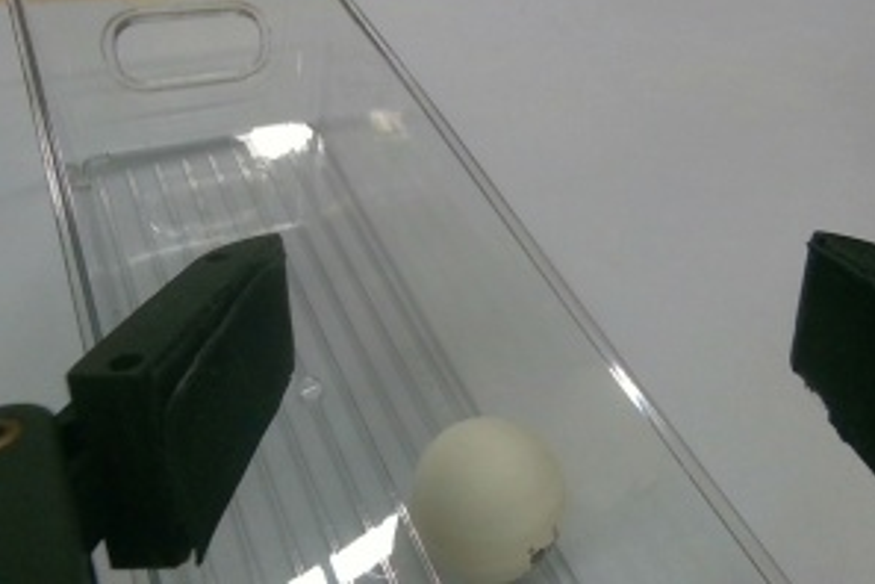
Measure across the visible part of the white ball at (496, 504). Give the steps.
Actual size ≈ 3.8 cm
Opposite edges: (413, 481), (558, 521)
Size in pixels = √((558 - 413)² + (521 - 481)²) = 150 px
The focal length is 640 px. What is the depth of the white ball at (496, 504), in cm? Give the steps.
Distance from the camera = focal length · actual size / size in pixels = 640 · 3.8 / 150 = 16.2 cm
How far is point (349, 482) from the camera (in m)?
0.18
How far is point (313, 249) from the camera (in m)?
0.24
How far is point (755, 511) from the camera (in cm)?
20.7
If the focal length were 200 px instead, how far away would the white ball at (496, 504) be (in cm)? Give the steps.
Distance from the camera = focal length · actual size / size in pixels = 200 · 3.8 / 150 = 5.1 cm
